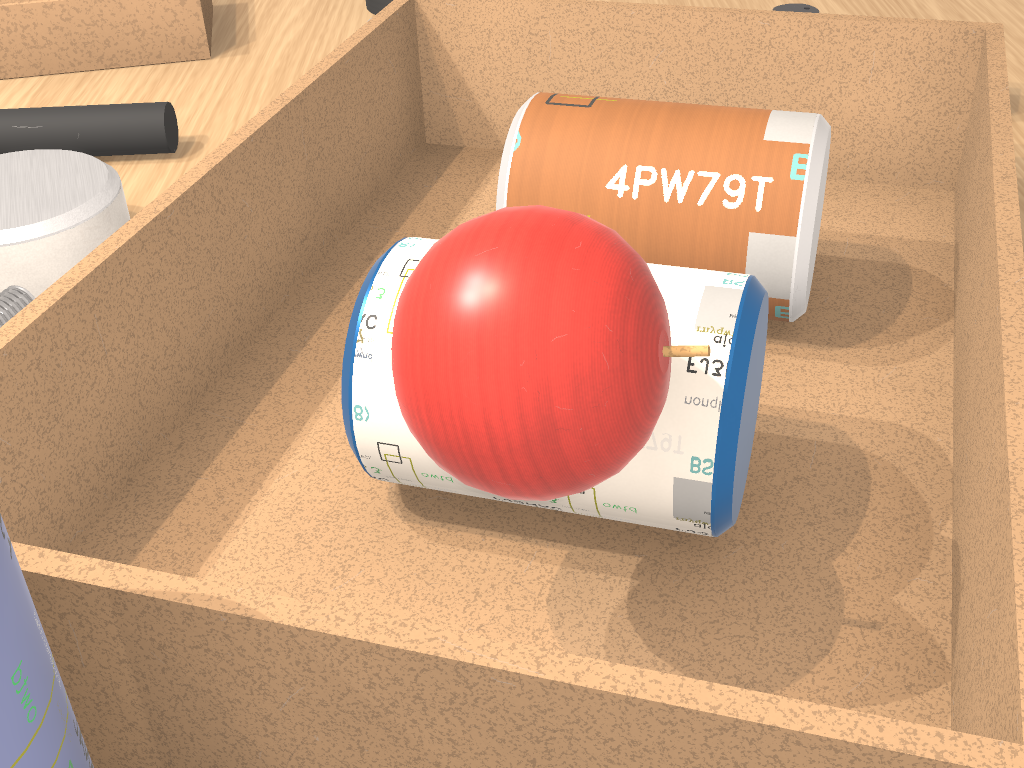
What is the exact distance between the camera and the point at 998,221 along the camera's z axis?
0.349 m

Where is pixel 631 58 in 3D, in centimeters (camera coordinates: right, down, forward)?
(5.3, -14.5, 53.5)

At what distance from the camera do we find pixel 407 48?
1.803 ft

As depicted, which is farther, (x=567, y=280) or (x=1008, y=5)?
(x=1008, y=5)

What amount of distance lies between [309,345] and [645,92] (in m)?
0.205

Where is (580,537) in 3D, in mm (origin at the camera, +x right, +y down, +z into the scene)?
(20, 45, 351)

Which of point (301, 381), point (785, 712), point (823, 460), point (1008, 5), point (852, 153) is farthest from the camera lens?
point (1008, 5)

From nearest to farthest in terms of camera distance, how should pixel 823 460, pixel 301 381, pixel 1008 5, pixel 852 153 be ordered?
pixel 823 460 < pixel 301 381 < pixel 852 153 < pixel 1008 5

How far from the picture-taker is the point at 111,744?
0.887 feet

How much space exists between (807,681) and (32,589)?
185 mm

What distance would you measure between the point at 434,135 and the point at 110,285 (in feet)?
0.858

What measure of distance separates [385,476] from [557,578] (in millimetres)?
58

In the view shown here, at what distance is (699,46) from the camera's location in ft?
1.716

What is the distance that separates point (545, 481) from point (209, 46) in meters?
0.534

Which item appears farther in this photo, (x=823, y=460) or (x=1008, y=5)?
(x=1008, y=5)

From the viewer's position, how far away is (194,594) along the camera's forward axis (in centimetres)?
23.5

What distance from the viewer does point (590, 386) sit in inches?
9.84

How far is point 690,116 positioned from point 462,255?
7.32 inches

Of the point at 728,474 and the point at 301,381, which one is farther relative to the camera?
the point at 301,381

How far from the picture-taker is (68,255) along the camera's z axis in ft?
1.545

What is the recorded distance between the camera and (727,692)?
0.690ft

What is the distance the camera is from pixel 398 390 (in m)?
0.269

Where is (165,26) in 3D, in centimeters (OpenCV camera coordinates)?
(-20.0, -20.6, 69.3)
